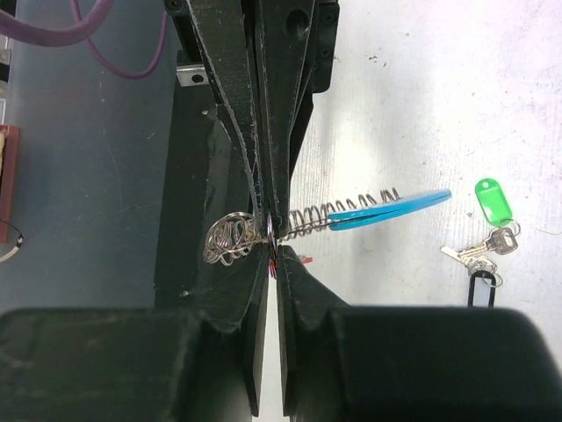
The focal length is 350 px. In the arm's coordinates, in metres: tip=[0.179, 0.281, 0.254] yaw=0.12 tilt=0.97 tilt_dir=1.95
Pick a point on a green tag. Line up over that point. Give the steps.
Green tag: at (488, 191)
Going straight down, the gripper lands at: (354, 237)
Offset right in the image ≈ 0.134 m
Offset up in the image ≈ 0.049 m
Image right, in the arm's axes = (cos(yaw), sin(yaw)) = (cos(0.12), sin(0.12)) = (0.993, 0.120)
Image up, in the arm's axes = (-sin(yaw), cos(yaw)) = (-0.120, 0.993)
Move = offset right × image right + offset up × image up = 0.134 × (0.993, 0.120) + 0.049 × (-0.120, 0.993) = (0.127, 0.065) m
Goal = tip + move = (0.179, 0.281) + (0.127, 0.065) = (0.306, 0.346) m
Distance to move = √(0.127² + 0.065²) = 0.143 m
Lined up to begin with (within 0.02 m)? 0.143 ≥ 0.02, so no
